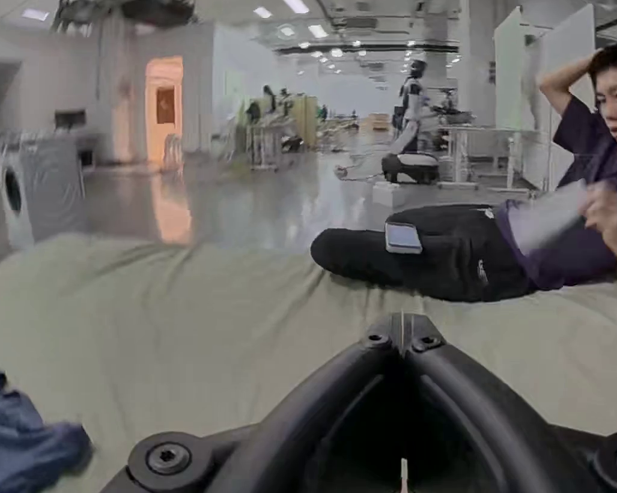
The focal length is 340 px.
I'd like to know which is nearer the camera: point (174, 381) or point (337, 74).
[A] point (337, 74) [B] point (174, 381)
B

What's the range from the camera to point (296, 323)?
[A] 248.3 centimeters [B] 132.3 centimeters [C] 70.5 centimeters
C

Which is closer: point (583, 319), point (337, 84)?
[A] point (583, 319) [B] point (337, 84)
A

Any idea how far point (337, 74) is from point (185, 329)?
[A] 237.2 centimeters [B] 387.7 centimeters [C] 633.8 centimeters
C

Compute the depth of point (185, 329) in camera coordinates.
[A] 43.0 centimeters [B] 70.5 centimeters
B

Work out how far point (247, 263) is from the camera's viewpoint.
[A] 103.6 centimeters [B] 71.1 centimeters
A

